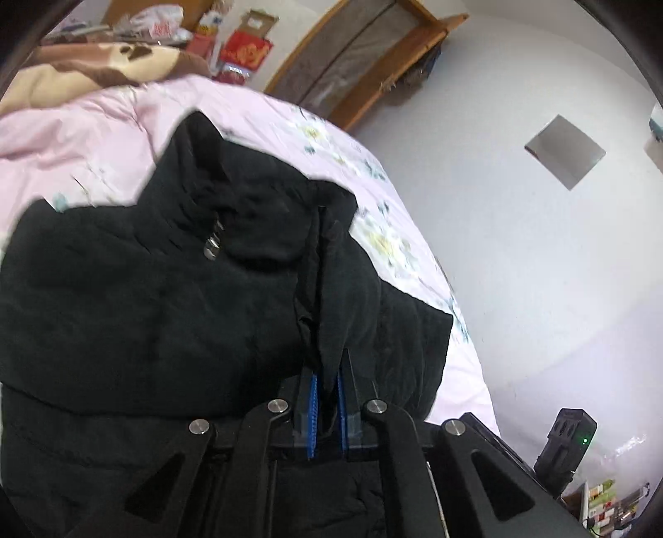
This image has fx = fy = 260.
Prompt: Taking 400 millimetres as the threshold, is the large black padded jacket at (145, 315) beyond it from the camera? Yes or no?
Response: No.

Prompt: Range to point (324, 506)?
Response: 186 millimetres.

